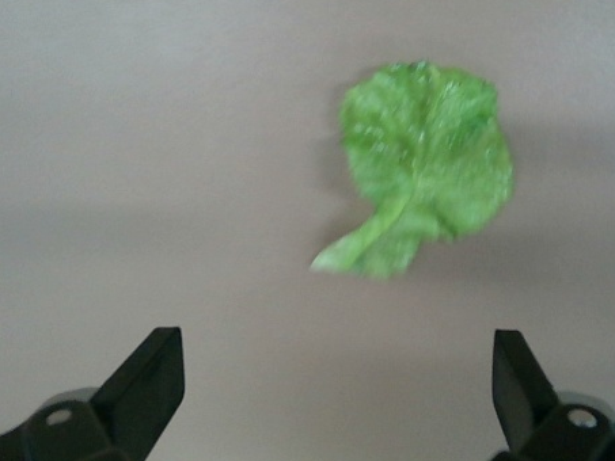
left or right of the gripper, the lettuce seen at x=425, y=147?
right
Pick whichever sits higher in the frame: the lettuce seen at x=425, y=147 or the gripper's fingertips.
the lettuce seen at x=425, y=147
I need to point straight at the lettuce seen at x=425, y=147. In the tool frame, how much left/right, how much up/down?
right: 4.7 centimeters and up: 5.4 centimeters
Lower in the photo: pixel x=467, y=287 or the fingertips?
the fingertips
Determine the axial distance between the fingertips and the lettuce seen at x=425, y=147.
around 19.7 centimeters
